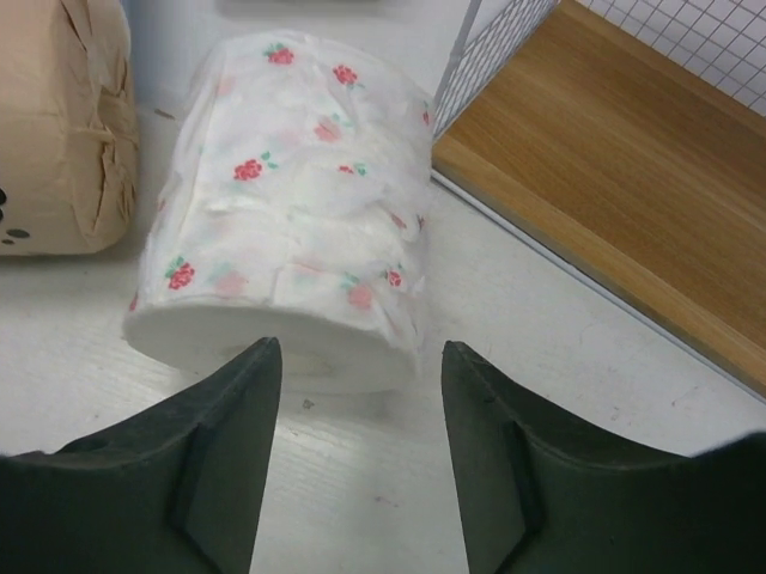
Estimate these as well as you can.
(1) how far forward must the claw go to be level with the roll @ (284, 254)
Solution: 1.1 inches
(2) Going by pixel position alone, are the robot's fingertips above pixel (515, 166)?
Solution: no
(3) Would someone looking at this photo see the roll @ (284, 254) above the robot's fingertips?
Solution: yes
